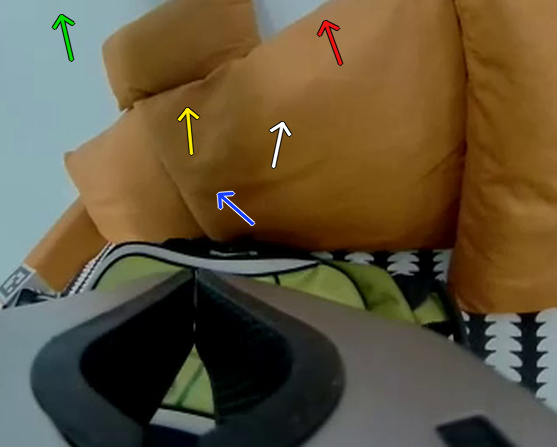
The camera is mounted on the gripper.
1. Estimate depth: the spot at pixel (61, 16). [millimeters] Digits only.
316
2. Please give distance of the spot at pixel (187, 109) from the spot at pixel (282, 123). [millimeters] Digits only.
139
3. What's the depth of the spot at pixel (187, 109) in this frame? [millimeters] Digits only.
306
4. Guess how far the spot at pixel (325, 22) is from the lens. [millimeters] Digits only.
211
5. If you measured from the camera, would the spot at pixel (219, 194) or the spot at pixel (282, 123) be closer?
spot at pixel (282, 123)
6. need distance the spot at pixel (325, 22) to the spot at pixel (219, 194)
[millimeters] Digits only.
240
